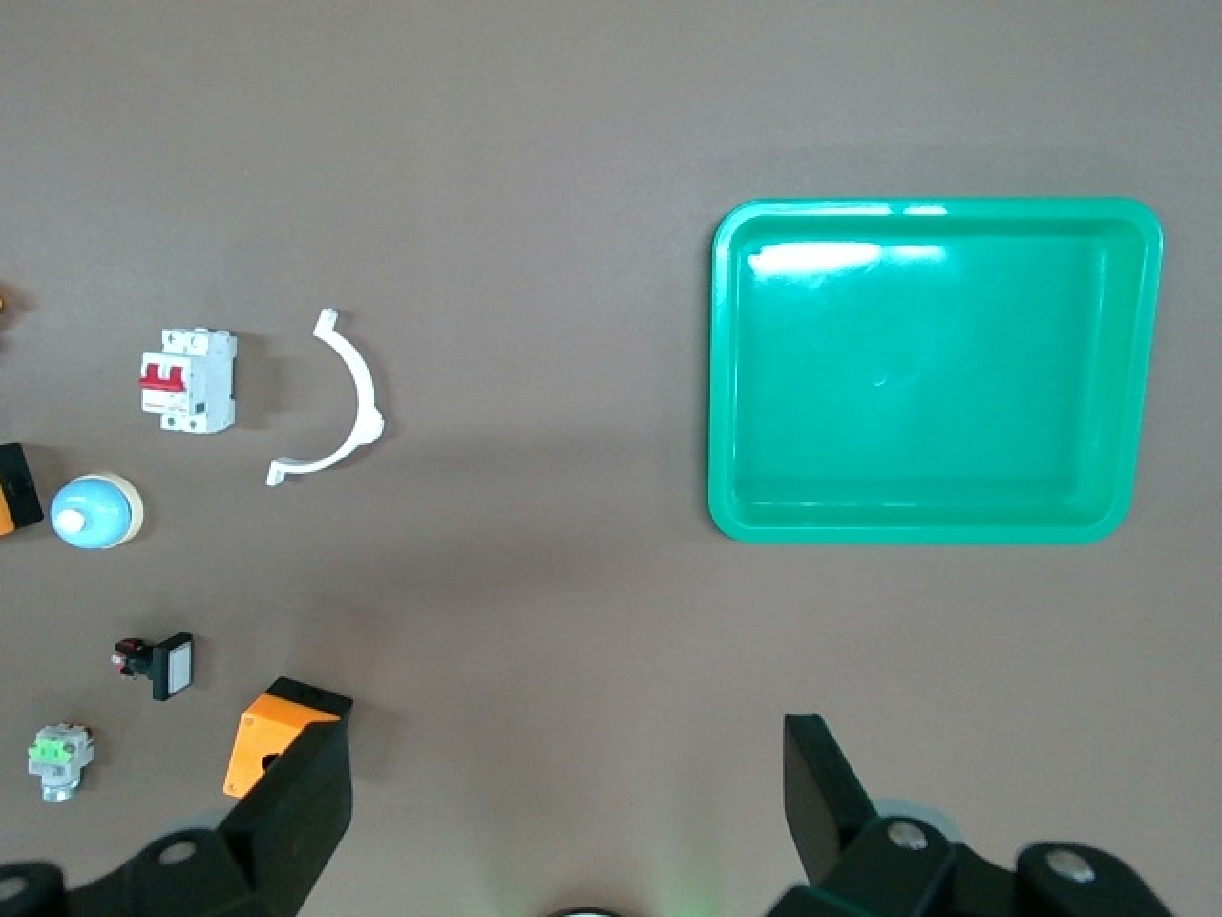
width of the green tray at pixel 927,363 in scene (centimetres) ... 32.9
